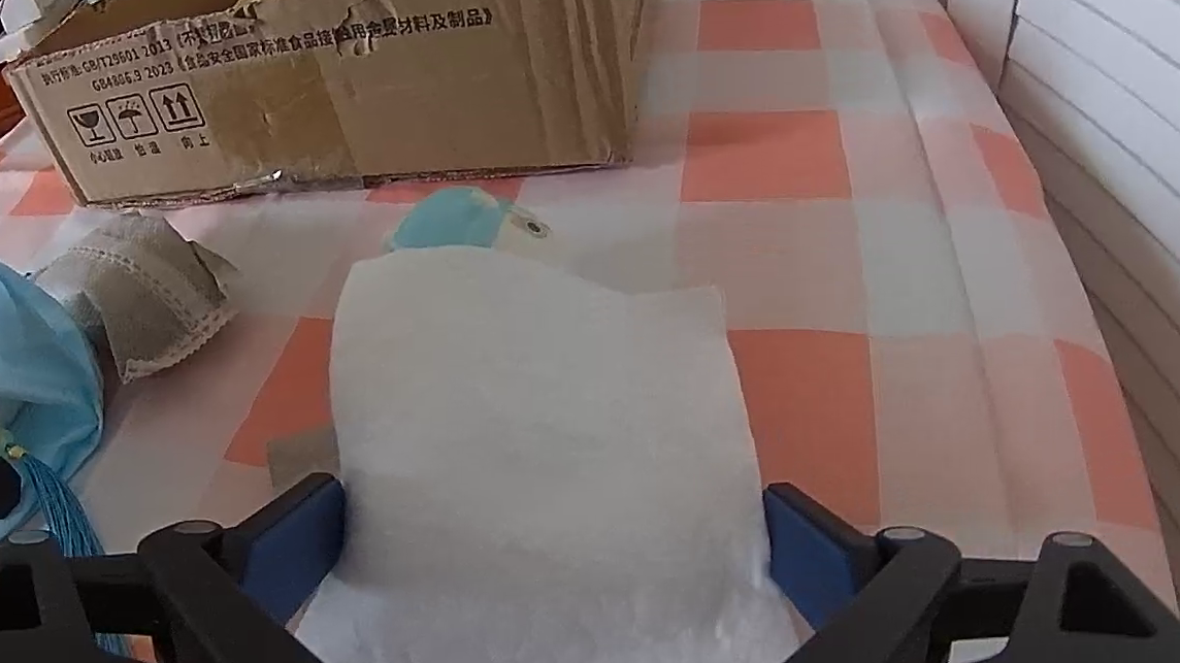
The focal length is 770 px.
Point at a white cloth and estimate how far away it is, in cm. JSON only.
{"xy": [548, 459], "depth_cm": 12.5}
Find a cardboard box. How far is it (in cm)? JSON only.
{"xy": [411, 63], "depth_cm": 23.5}
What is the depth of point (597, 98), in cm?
23.5
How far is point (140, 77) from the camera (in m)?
0.25
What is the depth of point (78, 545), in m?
0.17
